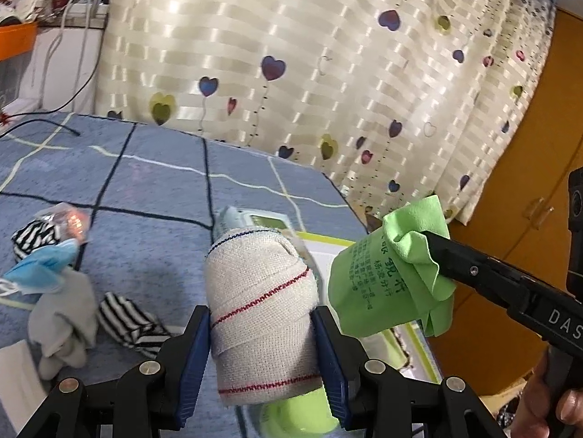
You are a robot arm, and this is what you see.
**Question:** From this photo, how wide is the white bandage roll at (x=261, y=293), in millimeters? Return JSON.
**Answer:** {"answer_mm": 40}

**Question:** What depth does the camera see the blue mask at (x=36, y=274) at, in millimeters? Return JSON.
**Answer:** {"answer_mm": 162}

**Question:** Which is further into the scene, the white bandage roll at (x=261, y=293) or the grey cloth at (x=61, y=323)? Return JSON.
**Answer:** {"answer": "grey cloth"}

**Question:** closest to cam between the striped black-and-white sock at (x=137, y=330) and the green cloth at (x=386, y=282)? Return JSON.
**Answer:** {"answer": "green cloth"}

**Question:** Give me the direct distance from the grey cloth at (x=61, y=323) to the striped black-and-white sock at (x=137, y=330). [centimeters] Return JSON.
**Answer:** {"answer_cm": 6.6}

